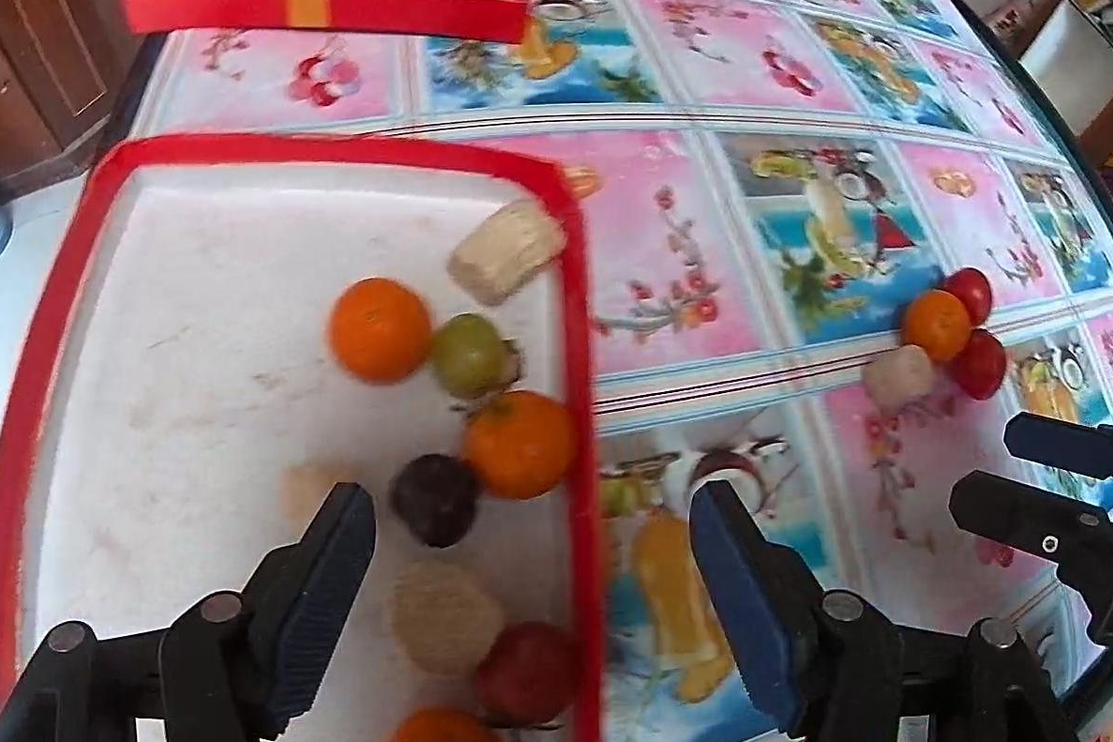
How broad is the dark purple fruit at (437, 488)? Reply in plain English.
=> The dark purple fruit at (437, 488): about 2.7 centimeters.
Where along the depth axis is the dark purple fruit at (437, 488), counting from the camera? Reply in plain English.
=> 16.7 centimeters.
